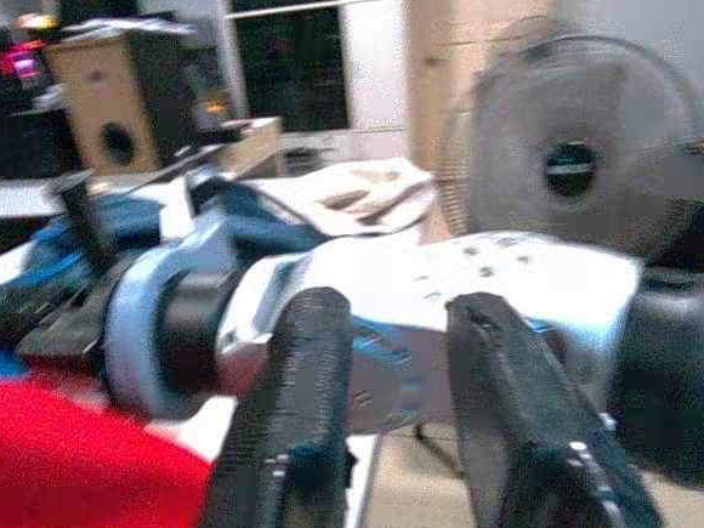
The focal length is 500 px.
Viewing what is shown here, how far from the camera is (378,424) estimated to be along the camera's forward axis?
0.487 feet

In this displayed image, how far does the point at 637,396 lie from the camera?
0.412 feet

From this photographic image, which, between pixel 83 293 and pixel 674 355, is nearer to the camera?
pixel 674 355

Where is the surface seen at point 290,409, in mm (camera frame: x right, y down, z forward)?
(-8, 19, 63)

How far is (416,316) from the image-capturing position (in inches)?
5.27

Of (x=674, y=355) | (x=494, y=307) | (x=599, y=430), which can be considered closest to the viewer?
(x=599, y=430)

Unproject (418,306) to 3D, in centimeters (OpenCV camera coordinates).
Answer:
(1.8, 1.2, 13.7)

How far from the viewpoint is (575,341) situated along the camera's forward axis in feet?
0.412

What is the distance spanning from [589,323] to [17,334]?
0.191 metres

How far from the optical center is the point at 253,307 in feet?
0.522

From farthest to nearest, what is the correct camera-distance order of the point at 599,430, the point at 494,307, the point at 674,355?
the point at 674,355, the point at 494,307, the point at 599,430

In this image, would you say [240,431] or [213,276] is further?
[213,276]

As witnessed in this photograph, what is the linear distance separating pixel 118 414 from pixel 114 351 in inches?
1.10

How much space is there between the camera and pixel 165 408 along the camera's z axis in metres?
0.166

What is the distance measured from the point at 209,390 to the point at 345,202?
642mm

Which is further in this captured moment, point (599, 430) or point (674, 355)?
point (674, 355)

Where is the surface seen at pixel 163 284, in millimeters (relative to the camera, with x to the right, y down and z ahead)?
(-66, 7, 174)

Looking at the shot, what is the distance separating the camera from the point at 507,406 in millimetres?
64

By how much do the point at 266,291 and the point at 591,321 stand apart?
0.322 ft

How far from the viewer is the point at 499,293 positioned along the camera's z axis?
136 millimetres

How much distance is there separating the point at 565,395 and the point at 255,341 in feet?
0.334

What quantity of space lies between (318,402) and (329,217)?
70.3 centimetres

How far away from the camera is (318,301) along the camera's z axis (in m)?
0.092
